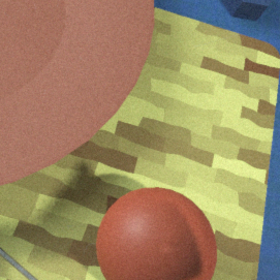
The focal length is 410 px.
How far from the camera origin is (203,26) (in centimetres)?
29.3

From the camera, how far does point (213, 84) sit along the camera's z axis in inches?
10.92

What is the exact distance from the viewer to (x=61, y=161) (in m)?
0.234

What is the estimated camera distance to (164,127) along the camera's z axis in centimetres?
25.8

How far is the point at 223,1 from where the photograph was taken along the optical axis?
0.303 m

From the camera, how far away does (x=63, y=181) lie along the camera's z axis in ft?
0.755

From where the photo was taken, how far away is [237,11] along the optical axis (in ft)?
0.973
